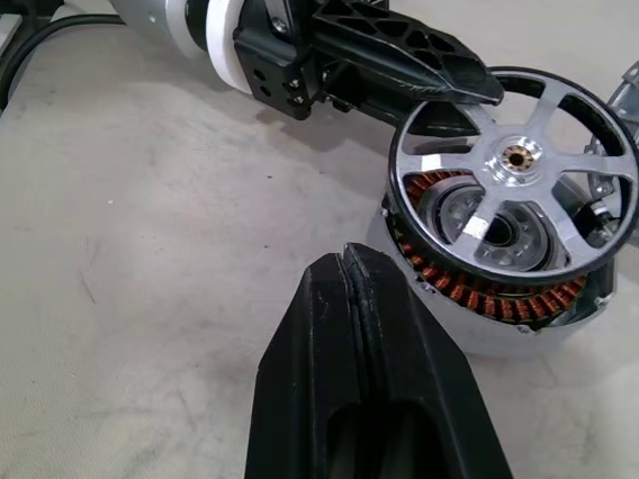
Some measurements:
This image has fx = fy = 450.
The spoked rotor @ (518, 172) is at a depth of 14.5 cm.
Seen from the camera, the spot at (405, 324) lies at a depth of 6.8 cm.
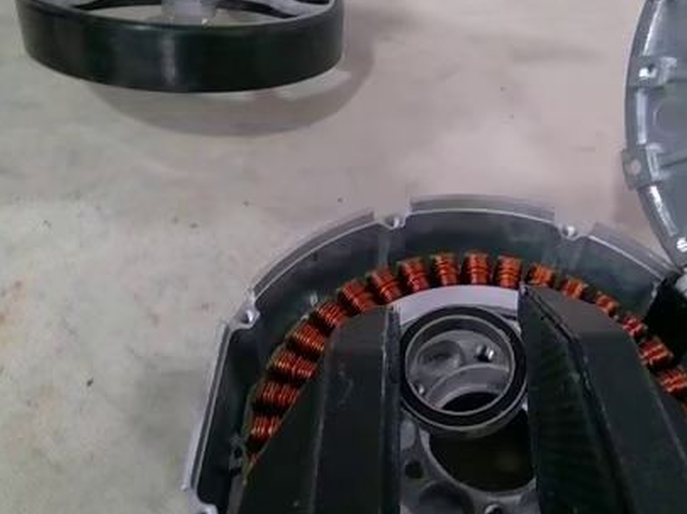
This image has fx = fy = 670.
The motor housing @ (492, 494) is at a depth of 9.6 cm.
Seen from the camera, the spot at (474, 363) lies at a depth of 10.8 cm.
